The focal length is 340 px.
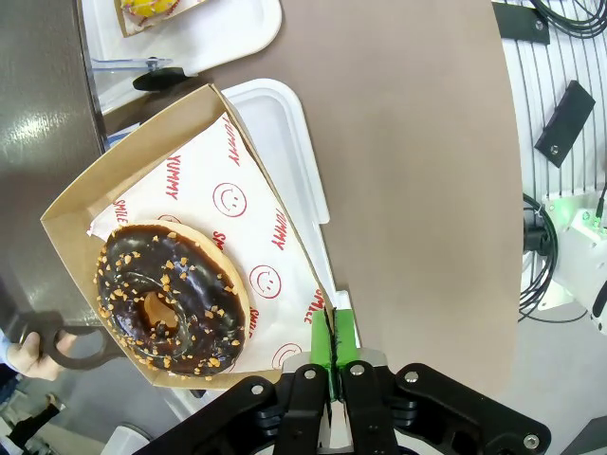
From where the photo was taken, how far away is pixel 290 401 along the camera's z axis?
0.10m

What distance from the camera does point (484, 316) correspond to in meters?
0.45

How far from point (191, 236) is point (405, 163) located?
0.994ft

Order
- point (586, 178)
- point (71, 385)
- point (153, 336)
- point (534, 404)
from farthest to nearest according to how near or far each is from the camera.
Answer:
point (71, 385) → point (534, 404) → point (586, 178) → point (153, 336)

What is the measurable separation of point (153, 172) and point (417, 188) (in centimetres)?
32.2

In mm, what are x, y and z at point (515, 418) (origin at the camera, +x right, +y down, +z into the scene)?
(62, 54, 76)

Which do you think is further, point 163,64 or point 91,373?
point 91,373

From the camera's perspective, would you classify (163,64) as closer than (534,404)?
Yes

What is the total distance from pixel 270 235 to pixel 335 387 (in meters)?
0.07

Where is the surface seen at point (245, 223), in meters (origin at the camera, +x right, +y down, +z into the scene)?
(-0.026, -0.004, 0.155)

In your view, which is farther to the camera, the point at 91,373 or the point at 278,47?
the point at 91,373

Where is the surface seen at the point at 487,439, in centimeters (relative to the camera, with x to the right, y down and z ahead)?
(5.0, 5.6, 7.2)

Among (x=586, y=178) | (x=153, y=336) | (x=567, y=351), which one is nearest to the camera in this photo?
(x=153, y=336)

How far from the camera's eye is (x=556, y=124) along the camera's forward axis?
43.8 cm

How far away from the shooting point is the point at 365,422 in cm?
8.3

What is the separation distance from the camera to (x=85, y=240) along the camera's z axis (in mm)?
168

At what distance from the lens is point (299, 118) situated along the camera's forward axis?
0.36 meters

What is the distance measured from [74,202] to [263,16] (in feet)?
0.95

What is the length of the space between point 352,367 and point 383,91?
0.33m

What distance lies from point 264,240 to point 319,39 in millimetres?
292

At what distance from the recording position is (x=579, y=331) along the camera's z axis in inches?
54.33

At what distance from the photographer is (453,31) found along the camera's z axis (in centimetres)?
31.6

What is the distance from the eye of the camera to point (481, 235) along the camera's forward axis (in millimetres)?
407
